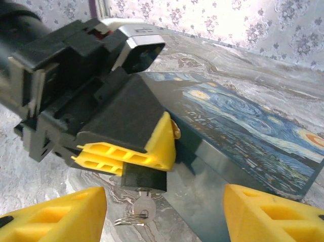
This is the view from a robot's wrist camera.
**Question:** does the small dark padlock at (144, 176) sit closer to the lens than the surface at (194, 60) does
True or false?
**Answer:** true

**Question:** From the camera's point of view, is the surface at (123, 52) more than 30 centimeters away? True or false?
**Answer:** false

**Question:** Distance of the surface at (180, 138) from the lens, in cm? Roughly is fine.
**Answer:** approx. 14 centimeters

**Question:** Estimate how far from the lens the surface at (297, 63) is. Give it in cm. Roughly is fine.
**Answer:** approx. 46 centimeters

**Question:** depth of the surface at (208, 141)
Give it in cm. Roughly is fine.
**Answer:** approx. 12 centimeters

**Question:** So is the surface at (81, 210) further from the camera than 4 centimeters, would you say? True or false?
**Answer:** true

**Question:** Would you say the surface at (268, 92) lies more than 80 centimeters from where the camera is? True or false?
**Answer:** false

